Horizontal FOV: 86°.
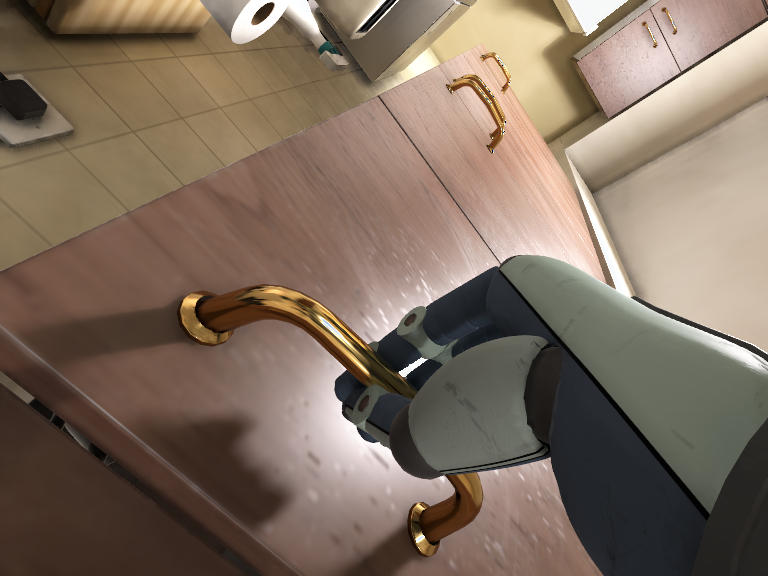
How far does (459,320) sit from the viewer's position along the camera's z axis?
0.419 feet

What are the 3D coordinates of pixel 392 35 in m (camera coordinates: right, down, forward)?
(0.028, -0.823, 1.347)

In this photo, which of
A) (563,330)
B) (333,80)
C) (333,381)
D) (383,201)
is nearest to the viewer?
(563,330)

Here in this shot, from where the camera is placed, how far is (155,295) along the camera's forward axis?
136 mm

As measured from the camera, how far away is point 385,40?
4.463 ft

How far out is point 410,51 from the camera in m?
1.462

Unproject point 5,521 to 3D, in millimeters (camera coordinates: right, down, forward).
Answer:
(-88, 54, 96)

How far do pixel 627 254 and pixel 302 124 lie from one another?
158.2 cm

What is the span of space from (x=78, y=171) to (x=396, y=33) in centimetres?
114.7

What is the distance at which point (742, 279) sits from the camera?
1.355 metres

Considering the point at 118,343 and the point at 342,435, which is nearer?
the point at 118,343

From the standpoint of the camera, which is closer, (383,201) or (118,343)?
(118,343)

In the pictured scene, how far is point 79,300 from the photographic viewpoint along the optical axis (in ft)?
0.385

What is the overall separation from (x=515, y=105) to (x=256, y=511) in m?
1.715

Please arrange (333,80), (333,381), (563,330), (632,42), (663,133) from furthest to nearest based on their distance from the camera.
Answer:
1. (663,133)
2. (632,42)
3. (333,80)
4. (333,381)
5. (563,330)

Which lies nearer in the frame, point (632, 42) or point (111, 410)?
point (111, 410)

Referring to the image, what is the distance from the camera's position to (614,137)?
2406mm

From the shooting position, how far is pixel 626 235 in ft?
6.539

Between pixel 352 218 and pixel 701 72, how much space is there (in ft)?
8.994

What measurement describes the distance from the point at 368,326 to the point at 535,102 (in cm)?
298.3

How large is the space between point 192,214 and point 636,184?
105.49 inches

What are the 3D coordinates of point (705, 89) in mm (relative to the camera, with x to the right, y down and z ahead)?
(1697, -1048, 2182)

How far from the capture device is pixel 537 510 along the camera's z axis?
0.887 feet
